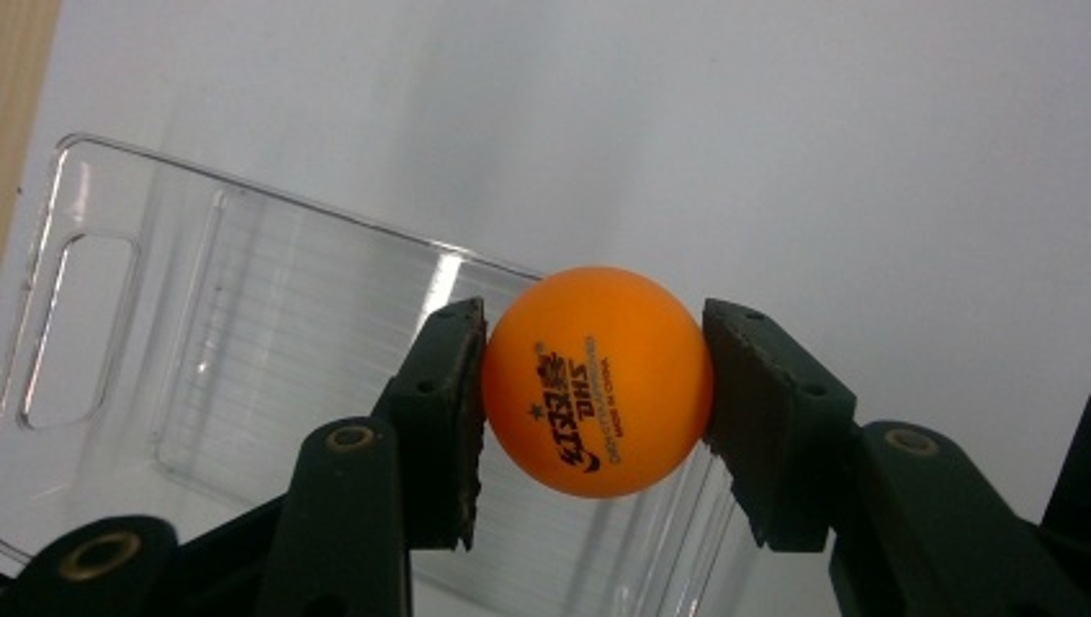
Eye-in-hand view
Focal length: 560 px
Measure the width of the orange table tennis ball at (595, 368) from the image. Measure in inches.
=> 1.3in.
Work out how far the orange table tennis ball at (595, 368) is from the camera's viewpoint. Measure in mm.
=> 75mm.
